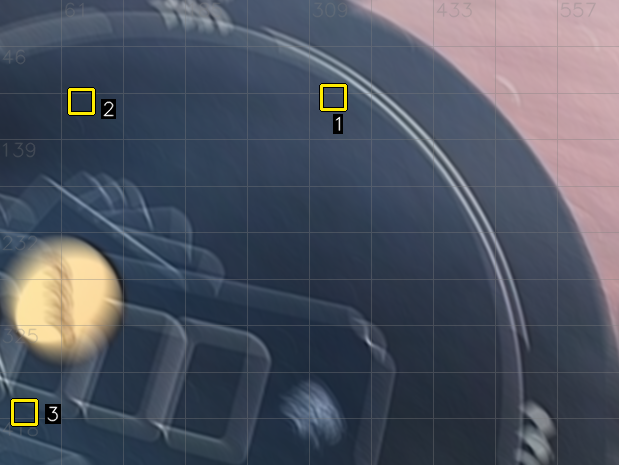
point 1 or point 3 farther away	point 1
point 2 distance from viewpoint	29.8 centimetres
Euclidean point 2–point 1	13.1 centimetres
